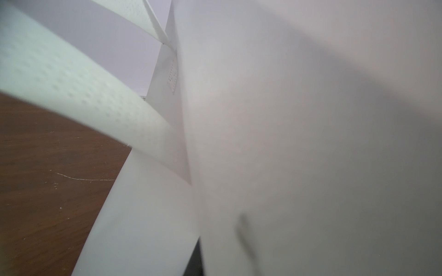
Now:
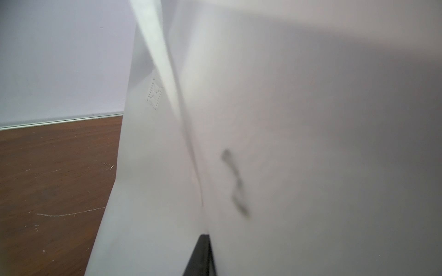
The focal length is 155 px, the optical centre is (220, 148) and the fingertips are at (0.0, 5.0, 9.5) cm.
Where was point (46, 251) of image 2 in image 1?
[63, 209]
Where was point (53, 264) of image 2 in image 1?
[68, 221]
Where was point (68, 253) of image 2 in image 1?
[82, 214]
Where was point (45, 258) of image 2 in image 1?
[61, 215]
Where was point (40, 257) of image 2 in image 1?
[56, 213]
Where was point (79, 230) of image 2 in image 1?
[94, 196]
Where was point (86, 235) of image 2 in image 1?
[100, 202]
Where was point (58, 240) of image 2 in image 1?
[74, 201]
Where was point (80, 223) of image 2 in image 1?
[95, 189]
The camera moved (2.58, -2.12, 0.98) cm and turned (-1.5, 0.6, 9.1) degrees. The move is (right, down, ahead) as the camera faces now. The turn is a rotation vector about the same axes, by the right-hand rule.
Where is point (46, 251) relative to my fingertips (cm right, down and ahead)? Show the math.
In image 1: (63, 209)
Lens distortion: small
Corrected for the turn = (63, 209) rotated by (1.5, -0.6, -9.1) degrees = (73, 229)
Shift in x = 73 − 46 = 27 px
Pixels from centre = 73 − 220 = -147 px
Depth = (focal length × move right − pixels from centre × move ahead) / shift = (155 × 2.58 − (-147) × 0.98) / 27 = (399.9 − (-144.06)) / 27 = 543.96 / 27 = 20.1 cm
Right of the camera ≈ -22.8 cm
Down from the camera ≈ 12.5 cm
From the fingertips = (right, down, depth) − fingertips = (-22.8, 12.5, 20.1) − (0.0, 5.0, 9.5) = (-22.8, 7.5, 10.6) cm
If I closed now, would that point be between the fingertips? no
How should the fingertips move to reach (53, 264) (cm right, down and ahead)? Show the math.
In image 1: (68, 221)
Lens distortion: small
Corrected for the turn = (68, 221) rotated by (1.5, -0.6, -9.1) degrees = (80, 240)
Shift in x = 80 − 53 = 27 px
Pixels from centre = 80 − 220 = -140 px
Depth = (focal length × move right − pixels from centre × move ahead) / shift = (155 × 2.58 − (-140) × 0.98) / 27 = (399.9 − (-137.2)) / 27 = 537.1 / 27 = 19.9 cm
Right of the camera ≈ -21.7 cm
Down from the camera ≈ 14.0 cm
From the fingertips = (right, down, depth) − fingertips = (-21.7, 14.0, 19.9) − (0.0, 5.0, 9.5) = (-21.7, 9.0, 10.4) cm
If I closed now, would that point be between the fingertips? no
